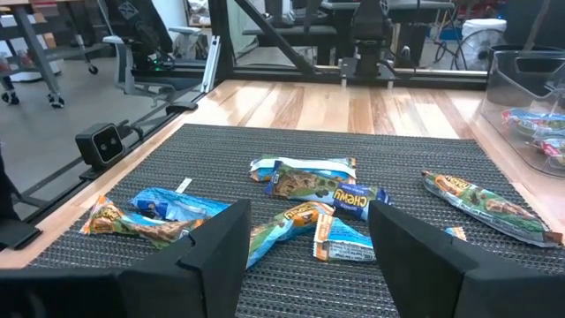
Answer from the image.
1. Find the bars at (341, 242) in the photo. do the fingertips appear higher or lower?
The fingertips are higher in the photo.
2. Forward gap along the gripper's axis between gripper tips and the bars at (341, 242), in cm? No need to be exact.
I'd say 11 centimetres.
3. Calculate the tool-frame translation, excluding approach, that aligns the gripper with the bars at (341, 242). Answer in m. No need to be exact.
You'd move 0.04 metres right and 0.10 metres down.
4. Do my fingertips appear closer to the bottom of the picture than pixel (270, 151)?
Yes.
